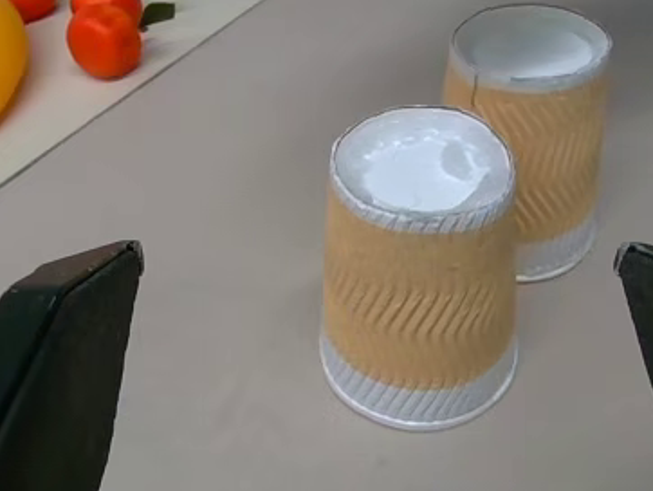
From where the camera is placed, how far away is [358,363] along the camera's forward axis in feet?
0.757

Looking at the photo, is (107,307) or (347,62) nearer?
(107,307)

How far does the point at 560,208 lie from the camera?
0.256 m

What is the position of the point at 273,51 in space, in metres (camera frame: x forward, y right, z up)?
(0.412, -0.031, 0.114)

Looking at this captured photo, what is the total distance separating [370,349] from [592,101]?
0.111 metres

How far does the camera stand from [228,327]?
0.273 m

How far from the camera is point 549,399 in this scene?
0.241 meters

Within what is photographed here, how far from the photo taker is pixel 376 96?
372 mm

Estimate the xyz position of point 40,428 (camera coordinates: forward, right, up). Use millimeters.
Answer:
(68, -27, -18)

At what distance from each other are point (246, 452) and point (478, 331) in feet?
0.285

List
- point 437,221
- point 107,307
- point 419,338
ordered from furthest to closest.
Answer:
1. point 419,338
2. point 437,221
3. point 107,307

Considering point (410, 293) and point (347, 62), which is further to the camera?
point (347, 62)

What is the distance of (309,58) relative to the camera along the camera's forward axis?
403 millimetres

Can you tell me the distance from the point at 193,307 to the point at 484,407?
0.381 ft

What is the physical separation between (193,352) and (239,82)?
18.2cm

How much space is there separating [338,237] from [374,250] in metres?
0.016

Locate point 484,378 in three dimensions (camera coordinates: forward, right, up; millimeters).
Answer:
(231, 51, -43)

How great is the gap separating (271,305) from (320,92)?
14.7 cm

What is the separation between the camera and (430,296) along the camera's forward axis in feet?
0.664

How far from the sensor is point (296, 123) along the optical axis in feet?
1.184

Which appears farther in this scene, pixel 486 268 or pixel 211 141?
pixel 211 141

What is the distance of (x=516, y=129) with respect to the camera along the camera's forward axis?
0.776 ft

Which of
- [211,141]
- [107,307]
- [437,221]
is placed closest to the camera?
[107,307]
